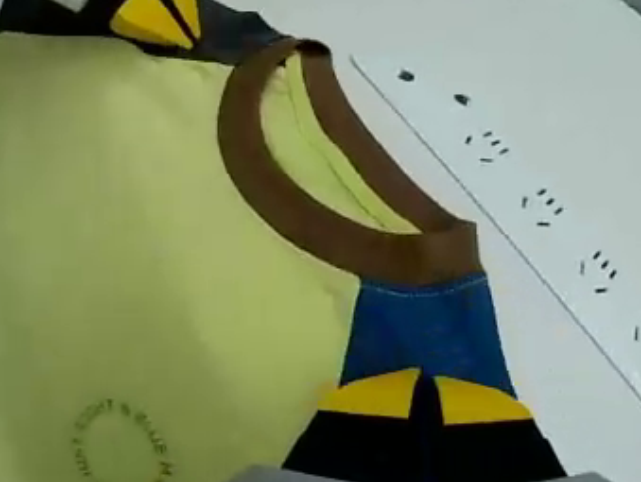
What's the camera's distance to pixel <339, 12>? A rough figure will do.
23 cm
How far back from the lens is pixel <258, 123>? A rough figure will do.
16 cm
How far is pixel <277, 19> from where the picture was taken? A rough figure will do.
22 cm
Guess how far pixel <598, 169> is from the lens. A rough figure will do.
19 cm
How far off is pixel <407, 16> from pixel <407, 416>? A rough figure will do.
25 cm
